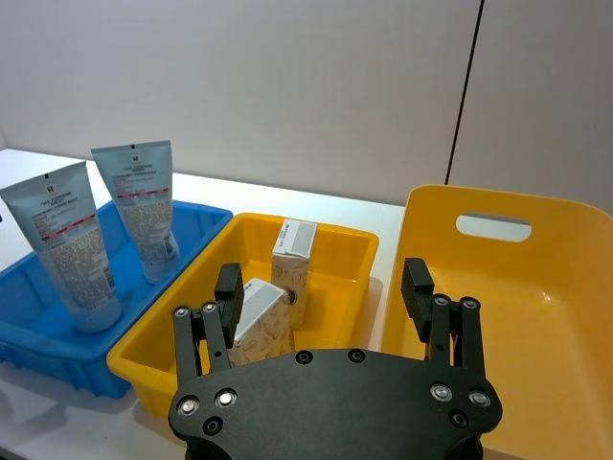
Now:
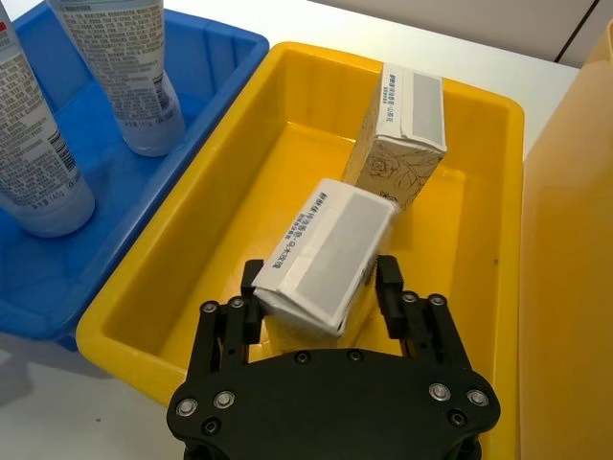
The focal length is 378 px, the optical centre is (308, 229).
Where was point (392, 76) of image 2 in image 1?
[287, 224]
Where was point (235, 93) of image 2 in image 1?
[210, 241]
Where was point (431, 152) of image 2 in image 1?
[301, 259]
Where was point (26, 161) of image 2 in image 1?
[89, 281]
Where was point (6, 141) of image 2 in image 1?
[83, 269]
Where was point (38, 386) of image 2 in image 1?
[71, 420]
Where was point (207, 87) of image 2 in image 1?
[198, 242]
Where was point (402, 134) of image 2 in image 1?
[285, 251]
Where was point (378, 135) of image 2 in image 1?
[273, 252]
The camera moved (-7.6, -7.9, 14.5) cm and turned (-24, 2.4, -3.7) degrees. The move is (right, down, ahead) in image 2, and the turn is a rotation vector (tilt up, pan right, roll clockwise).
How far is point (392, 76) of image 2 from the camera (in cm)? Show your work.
In image 1: (287, 224)
Lens distortion: small
Corrected for the turn = (287, 224) rotated by (24, -2.4, 3.7) degrees = (274, 52)
Disparity in x = 274 - 392 = -118 px
Pixels from centre = 274 - 308 = -34 px
Depth = (focal length × move right - pixels from centre × move ahead) / disparity = (378 × (-7.6) - (-34) × 14.5) / (-118) = (-2872.8 - (-493)) / (-118) = -2379.8 / (-118) = 20.2 cm
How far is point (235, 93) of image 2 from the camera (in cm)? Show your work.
In image 1: (210, 241)
Lens distortion: small
Corrected for the turn = (210, 241) rotated by (24, -2.4, 3.7) degrees = (189, 66)
Disparity in x = 189 - 235 = -46 px
Pixels from centre = 189 - 308 = -119 px
Depth = (focal length × move right - pixels from centre × move ahead) / disparity = (378 × (-7.6) - (-119) × 14.5) / (-46) = (-2872.8 - (-1725.5)) / (-46) = -1147.3 / (-46) = 24.9 cm
